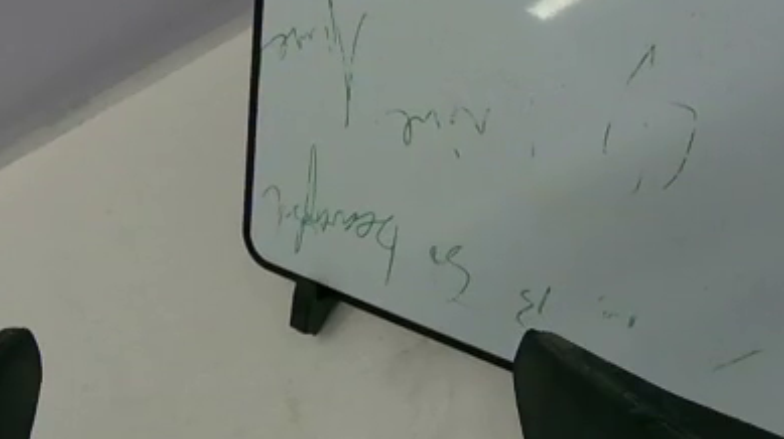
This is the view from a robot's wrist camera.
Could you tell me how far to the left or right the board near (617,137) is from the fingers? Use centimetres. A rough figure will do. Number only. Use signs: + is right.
15
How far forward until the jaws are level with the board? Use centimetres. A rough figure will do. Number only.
16
